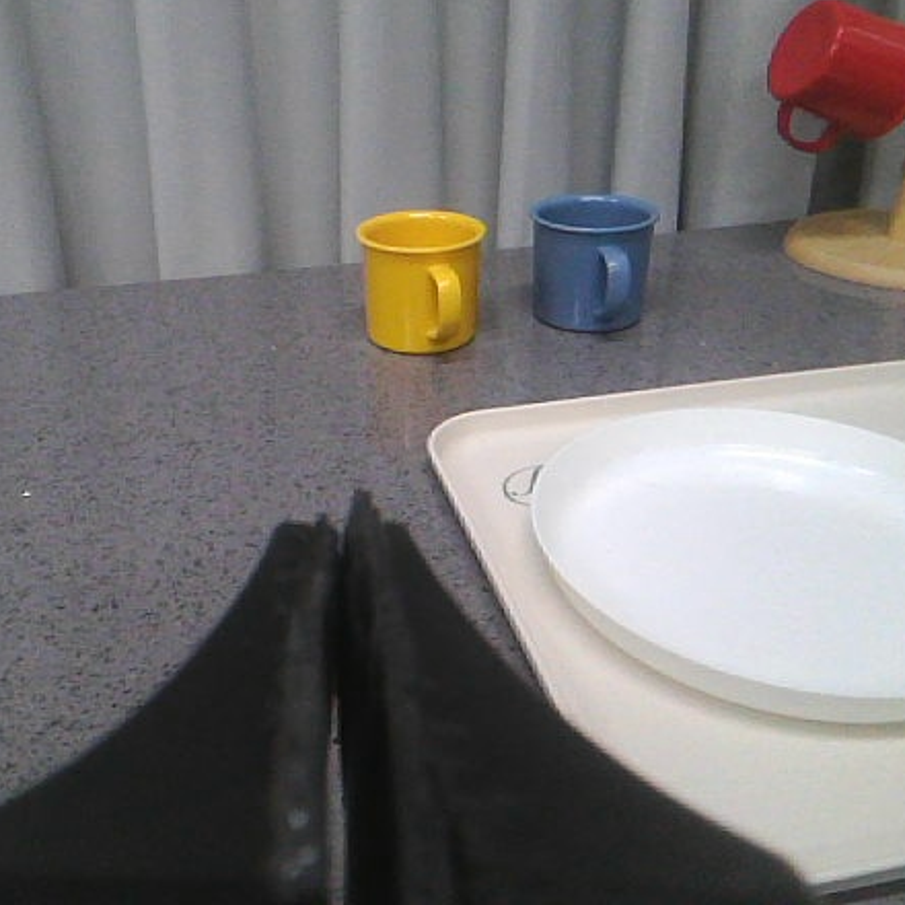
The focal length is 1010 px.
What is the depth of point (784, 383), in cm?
52.0
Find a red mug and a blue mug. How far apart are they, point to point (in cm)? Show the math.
Red mug: pixel (852, 66), depth ≈ 61.6 cm
Blue mug: pixel (593, 237), depth ≈ 58.1 cm
Difference across the image ≈ 19.6 cm
Depth difference = 61.6 - 58.1 = 3.5 cm
Total distance = √(difference across the image² + depth difference²) = √(19.6² + 3.5²) = 19.9 cm
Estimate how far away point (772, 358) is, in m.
0.567
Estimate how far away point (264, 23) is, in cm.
69.4
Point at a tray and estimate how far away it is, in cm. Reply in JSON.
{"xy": [899, 801], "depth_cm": 28.9}
